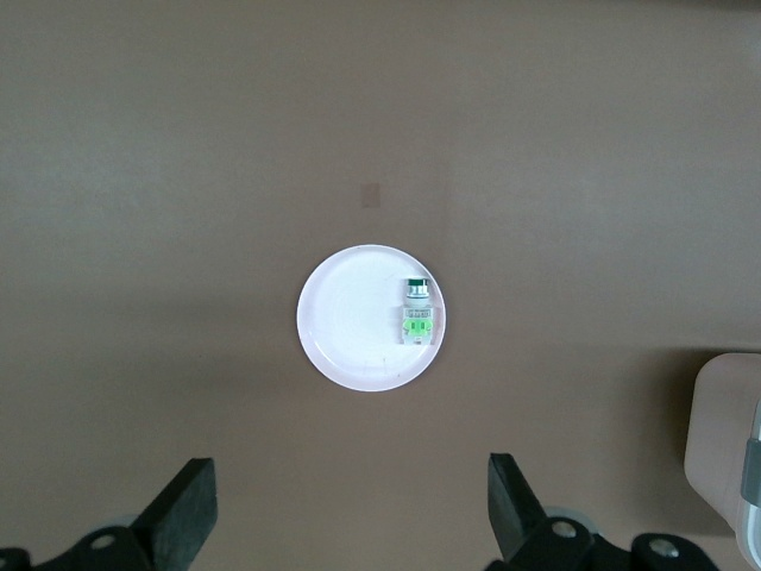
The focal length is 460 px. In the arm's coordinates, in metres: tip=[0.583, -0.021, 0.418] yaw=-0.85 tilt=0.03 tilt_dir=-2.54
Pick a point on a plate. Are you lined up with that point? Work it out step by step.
Plate: pixel (352, 297)
Going straight down, the gripper lands at: (377, 300)
Error right in the image ≈ -0.032 m
Error up in the image ≈ 0.005 m
Image right, in the arm's axes = (cos(yaw), sin(yaw)) = (cos(-0.85), sin(-0.85)) = (0.660, -0.751)
Image up, in the arm's axes = (-sin(yaw), cos(yaw)) = (0.751, 0.660)
Move = error right × image right + error up × image up = -0.032 × (0.660, -0.751) + 0.005 × (0.751, 0.660) = (-0.017, 0.027) m
Goal = tip + move = (0.583, -0.021) + (-0.017, 0.027) = (0.566, 0.006) m
Distance to move = √((-0.017)² + 0.027²) = 0.032 m
Lined up (within 0.02 m)? 0.032 ≥ 0.02, so no
